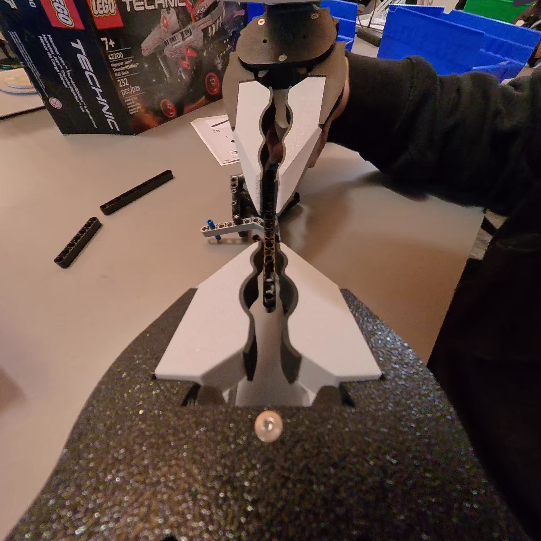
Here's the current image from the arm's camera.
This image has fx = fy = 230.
1. Camera distance of the point at [470, 81]? (Unit: centimeters) Return JSON.
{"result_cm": 22.6}
2. Measure the point at [202, 388] to the point at [16, 50], straight line. (Unit: centimeters) Return JSON.
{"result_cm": 40.2}
3. how far is it the point at [230, 82] to the point at [216, 382]
(Unit: centimeters) Return JSON.
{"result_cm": 20.7}
